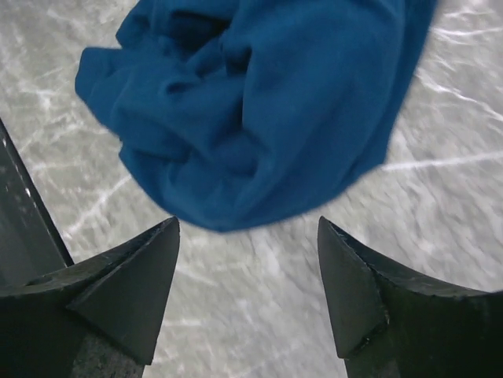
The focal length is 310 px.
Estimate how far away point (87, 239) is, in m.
0.288
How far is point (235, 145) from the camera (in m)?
0.199
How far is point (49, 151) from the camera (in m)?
0.287
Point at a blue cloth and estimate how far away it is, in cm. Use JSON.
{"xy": [248, 109], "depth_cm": 17.5}
